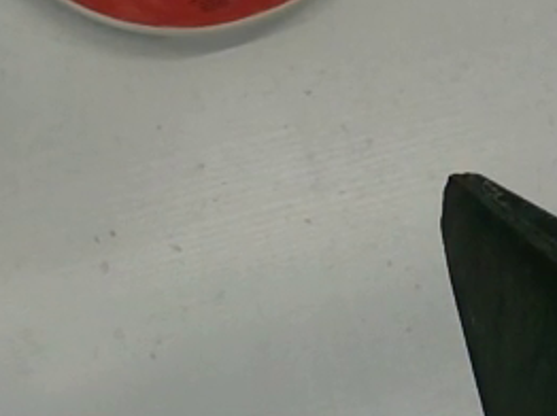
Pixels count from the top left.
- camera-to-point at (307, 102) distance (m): 0.409
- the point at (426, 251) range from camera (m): 0.408
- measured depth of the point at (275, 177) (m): 0.402
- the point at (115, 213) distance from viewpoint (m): 0.389
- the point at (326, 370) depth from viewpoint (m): 0.394
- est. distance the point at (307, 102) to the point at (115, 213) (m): 0.107
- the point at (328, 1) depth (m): 0.418
